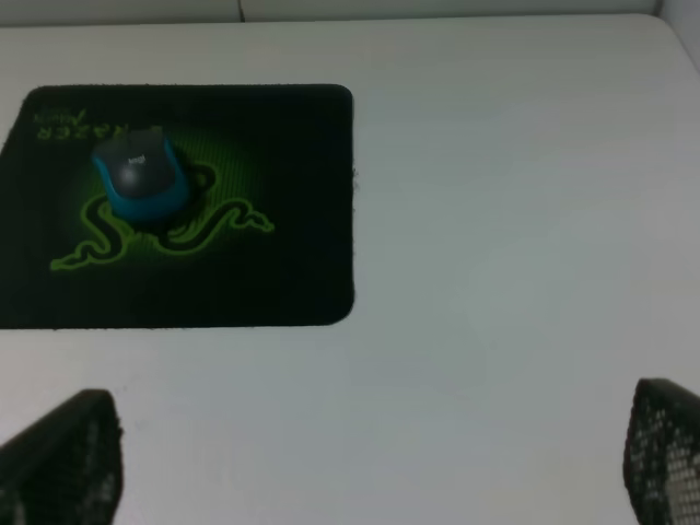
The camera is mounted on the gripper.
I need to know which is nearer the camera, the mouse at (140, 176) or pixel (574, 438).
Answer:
pixel (574, 438)
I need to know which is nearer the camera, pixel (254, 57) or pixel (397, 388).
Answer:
pixel (397, 388)
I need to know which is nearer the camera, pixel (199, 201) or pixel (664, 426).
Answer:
pixel (664, 426)
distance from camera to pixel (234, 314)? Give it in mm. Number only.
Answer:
432
